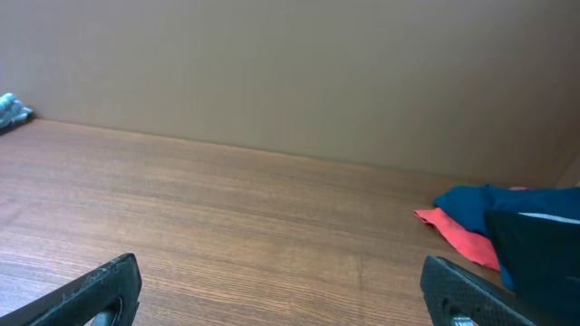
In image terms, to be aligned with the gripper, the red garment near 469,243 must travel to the left.
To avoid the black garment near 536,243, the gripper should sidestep left.
